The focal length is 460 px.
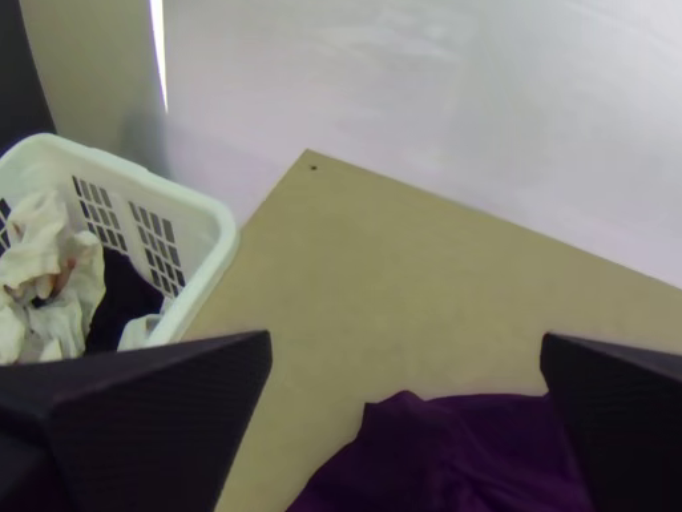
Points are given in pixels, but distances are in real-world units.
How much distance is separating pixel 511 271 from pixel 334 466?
0.853 feet

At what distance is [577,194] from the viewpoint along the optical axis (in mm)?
546

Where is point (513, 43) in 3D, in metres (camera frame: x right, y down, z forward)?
(0.189, -0.239, 0.449)

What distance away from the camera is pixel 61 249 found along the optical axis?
1.819 feet

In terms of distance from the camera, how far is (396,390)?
0.359 meters

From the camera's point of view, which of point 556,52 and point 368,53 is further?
point 368,53

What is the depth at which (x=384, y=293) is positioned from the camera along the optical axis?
41.7 centimetres

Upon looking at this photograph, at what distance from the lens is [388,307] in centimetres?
40.7

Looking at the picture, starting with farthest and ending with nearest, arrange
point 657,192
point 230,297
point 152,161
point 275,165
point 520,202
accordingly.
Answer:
1. point 152,161
2. point 275,165
3. point 520,202
4. point 657,192
5. point 230,297

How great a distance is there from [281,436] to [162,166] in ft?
2.538

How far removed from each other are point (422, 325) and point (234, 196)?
58.2 cm

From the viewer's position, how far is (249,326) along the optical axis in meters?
0.389

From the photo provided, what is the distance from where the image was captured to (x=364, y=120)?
24.28 inches

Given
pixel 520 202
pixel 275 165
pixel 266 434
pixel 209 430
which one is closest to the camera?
pixel 209 430

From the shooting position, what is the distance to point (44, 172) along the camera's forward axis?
54.4 cm

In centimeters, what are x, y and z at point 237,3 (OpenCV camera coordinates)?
(-15.7, -35.0, 56.7)

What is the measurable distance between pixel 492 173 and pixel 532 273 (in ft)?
0.645

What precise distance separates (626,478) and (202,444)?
0.257 feet

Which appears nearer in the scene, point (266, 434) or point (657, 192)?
point (266, 434)

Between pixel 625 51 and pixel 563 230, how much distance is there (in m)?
0.278

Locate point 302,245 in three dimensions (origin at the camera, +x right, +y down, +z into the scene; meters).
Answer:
(-0.038, -0.010, 0.445)

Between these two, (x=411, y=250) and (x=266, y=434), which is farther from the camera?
(x=411, y=250)

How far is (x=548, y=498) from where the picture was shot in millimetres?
284
